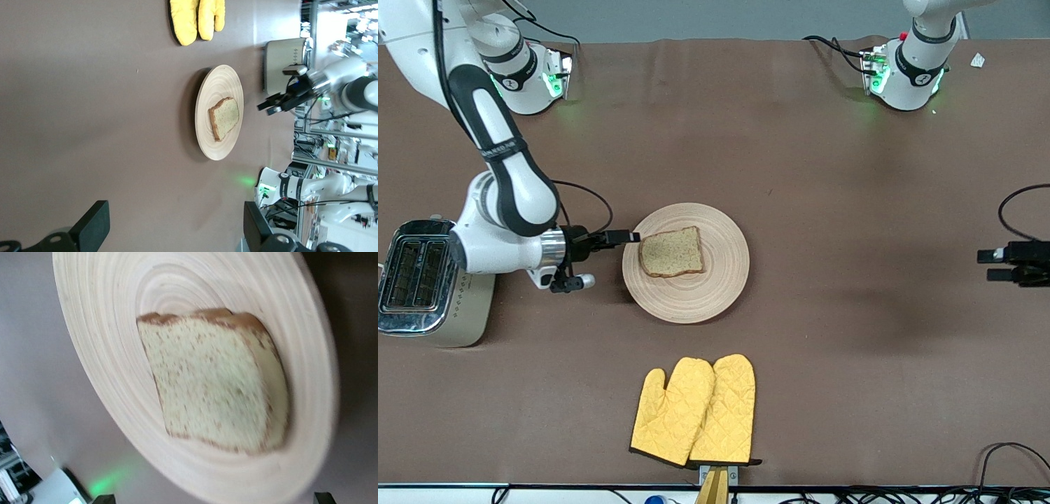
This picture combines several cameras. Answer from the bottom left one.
The remaining forward travel before the fingers are even with the toast at 219,386 is 9 centimetres.
Compared with the jaws, the plate at 131,256 is off to the left.
The axial distance from the jaws to the plate at 131,256 is 13 centimetres.
The vertical component of the toast at 219,386's offset from the gripper axis, in the wrist image, is 4 centimetres up.
